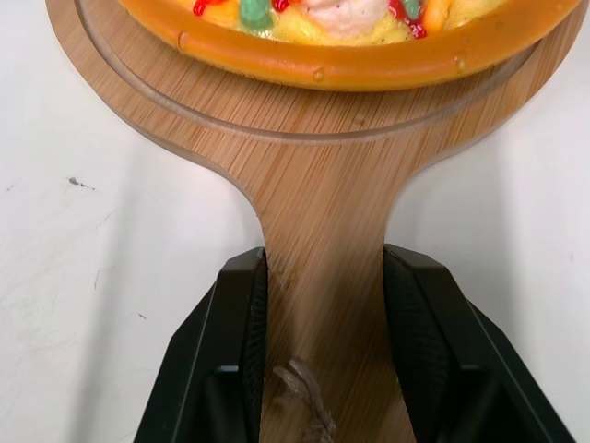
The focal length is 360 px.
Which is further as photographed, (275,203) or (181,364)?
(275,203)

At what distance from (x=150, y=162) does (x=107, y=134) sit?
0.065ft

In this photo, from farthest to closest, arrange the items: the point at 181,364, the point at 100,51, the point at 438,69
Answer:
the point at 100,51, the point at 438,69, the point at 181,364

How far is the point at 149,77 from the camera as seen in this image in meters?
0.110

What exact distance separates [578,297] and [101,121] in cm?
15.9

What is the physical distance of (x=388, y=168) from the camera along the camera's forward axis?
0.100 m

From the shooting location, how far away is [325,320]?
90 millimetres

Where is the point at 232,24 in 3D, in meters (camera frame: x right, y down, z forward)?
(-0.016, -0.054, 0.097)

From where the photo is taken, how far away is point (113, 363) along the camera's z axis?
0.322 ft

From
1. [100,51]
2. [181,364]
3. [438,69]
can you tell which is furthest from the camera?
[100,51]

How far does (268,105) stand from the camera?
0.345ft

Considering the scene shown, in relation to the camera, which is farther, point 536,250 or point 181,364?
point 536,250

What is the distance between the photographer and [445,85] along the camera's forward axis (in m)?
0.104

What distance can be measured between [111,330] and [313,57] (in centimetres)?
9.2

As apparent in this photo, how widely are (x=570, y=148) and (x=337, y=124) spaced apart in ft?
0.259

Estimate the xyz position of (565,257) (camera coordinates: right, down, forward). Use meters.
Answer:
(0.081, 0.010, 0.104)

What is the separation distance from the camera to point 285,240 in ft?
0.312

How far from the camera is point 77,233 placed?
0.359ft

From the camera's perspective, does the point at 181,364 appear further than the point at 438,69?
No

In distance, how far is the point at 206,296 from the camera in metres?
0.073

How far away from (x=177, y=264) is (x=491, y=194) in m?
0.099

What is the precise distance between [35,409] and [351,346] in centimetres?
8.6

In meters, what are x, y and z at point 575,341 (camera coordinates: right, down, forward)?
(0.078, 0.033, 0.097)
